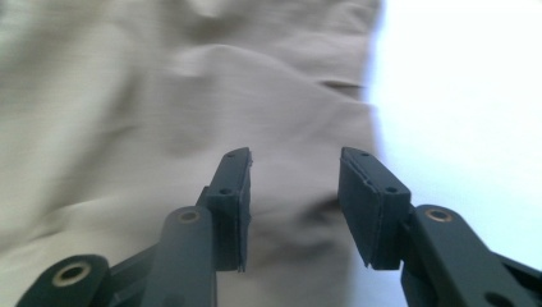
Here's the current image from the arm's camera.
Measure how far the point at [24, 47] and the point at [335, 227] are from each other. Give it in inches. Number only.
9
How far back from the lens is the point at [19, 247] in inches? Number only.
4
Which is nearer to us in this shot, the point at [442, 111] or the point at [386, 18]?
point at [442, 111]
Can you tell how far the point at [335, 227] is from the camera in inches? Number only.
5
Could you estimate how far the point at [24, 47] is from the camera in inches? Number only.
7
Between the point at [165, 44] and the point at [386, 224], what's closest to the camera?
point at [386, 224]
